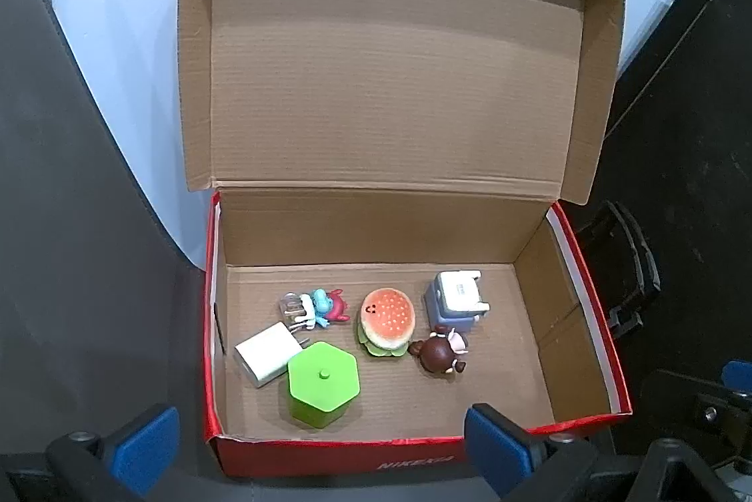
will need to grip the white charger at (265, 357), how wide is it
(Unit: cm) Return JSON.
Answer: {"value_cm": 4.9}
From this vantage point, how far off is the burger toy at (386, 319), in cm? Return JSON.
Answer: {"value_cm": 41.9}
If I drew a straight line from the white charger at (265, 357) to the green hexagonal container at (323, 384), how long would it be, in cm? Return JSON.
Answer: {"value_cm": 6.0}
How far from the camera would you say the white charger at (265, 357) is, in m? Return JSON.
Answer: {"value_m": 0.398}
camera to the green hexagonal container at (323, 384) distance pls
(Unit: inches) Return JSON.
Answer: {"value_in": 14.3}
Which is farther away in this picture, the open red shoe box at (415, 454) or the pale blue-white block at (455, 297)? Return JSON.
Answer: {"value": "pale blue-white block"}
